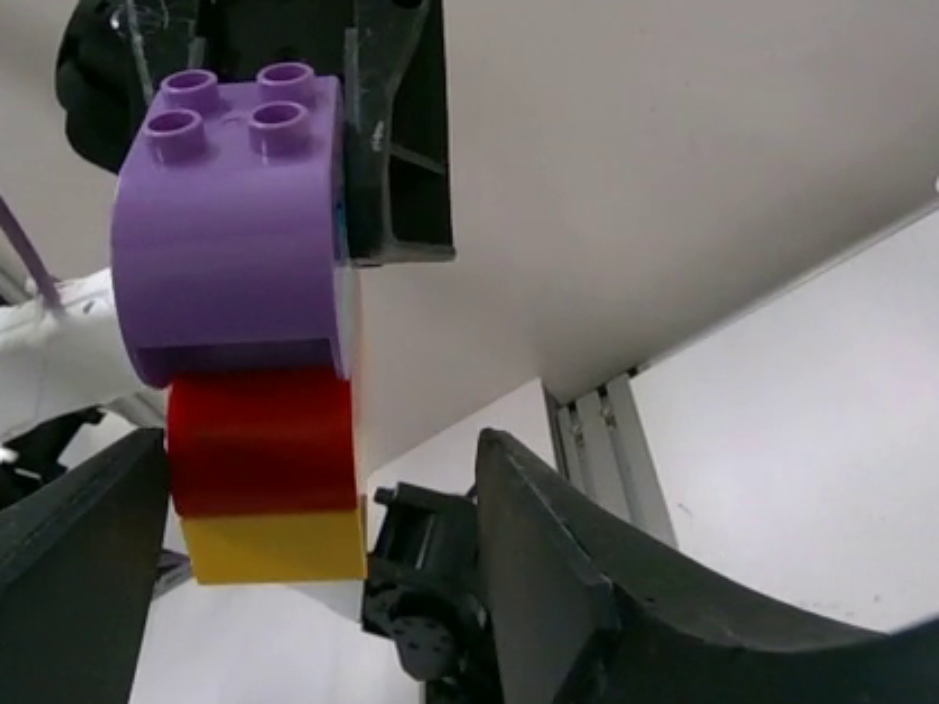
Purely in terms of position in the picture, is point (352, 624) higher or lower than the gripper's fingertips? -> lower
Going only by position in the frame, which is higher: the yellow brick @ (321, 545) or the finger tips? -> the finger tips
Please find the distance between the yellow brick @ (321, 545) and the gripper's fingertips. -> 1.8 cm
